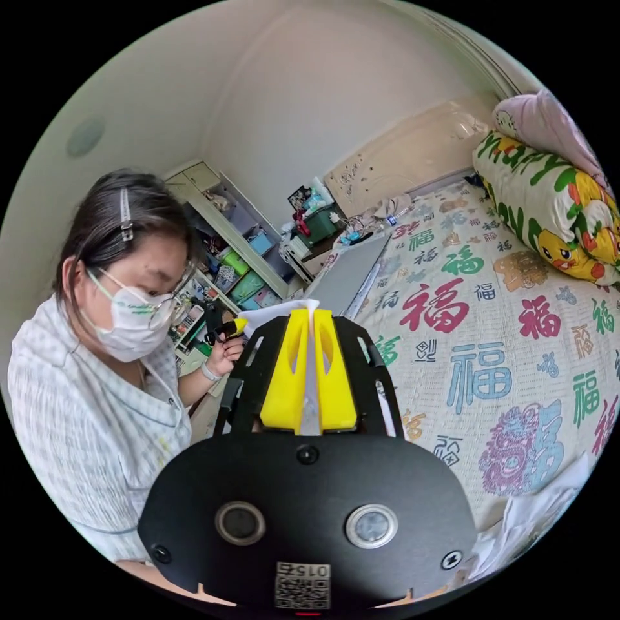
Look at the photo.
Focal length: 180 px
(1) The surface at column 422, row 385 or the surface at column 189, row 186, which one's closer?
Solution: The surface at column 422, row 385.
(2) The surface at column 194, row 291 or the surface at column 356, row 278, which one's closer?
Solution: The surface at column 356, row 278.
(3) how far away is the surface at column 230, row 184 from the camera in this shot
[metres]
Solution: 2.35 m.
(4) Between the surface at column 194, row 342 and the surface at column 356, row 278, what's the distance? [metres]
Solution: 2.33 m.
